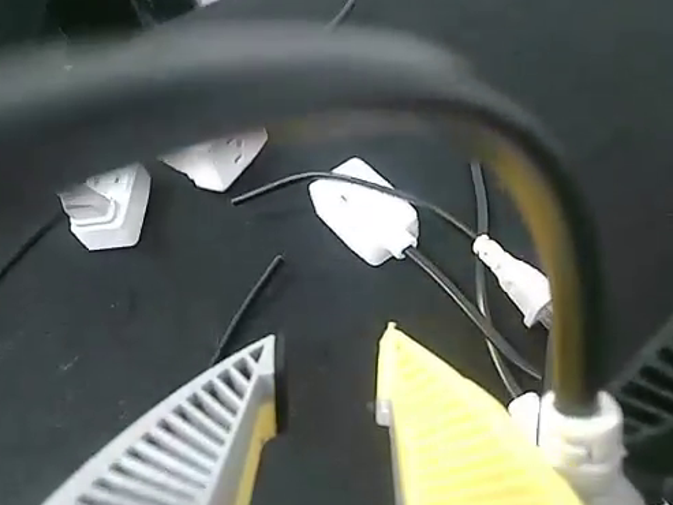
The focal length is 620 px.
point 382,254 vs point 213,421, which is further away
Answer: point 382,254
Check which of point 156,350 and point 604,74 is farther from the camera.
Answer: point 604,74
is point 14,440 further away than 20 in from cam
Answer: No.
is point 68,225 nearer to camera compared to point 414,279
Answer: No.
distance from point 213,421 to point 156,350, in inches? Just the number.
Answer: 7.0
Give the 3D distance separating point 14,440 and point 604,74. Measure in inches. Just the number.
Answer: 12.5
